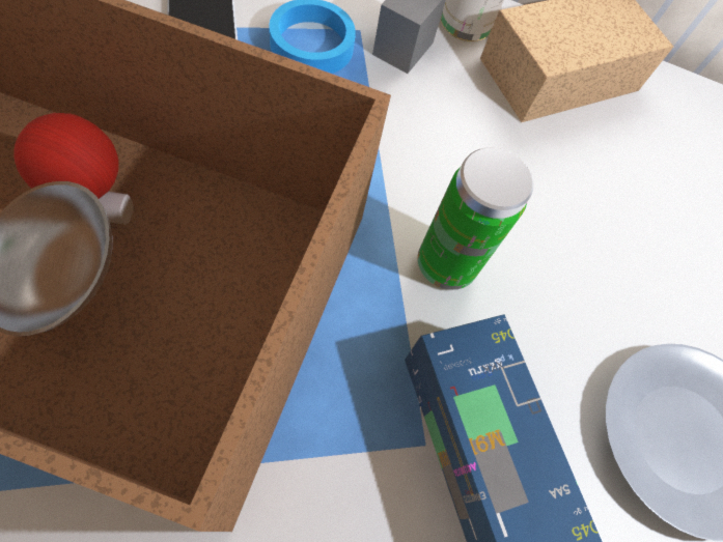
<question>From this vantage point, how far off is the plate at (695,441) in inches?</question>
<answer>18.8</answer>
<question>Out of the point at (688,416) and the point at (702,154), which one is the farther away?</question>
<answer>point at (702,154)</answer>
<question>Say the depth of the jar at (474,217). Use inches.</question>
<answer>15.9</answer>
<question>Estimate the camera's range to the bowl at (42,259). Use inches.</question>
<answer>17.0</answer>
<question>Please report the distance between the lens and the point at (216,389). Use inches.</question>
<answer>17.6</answer>
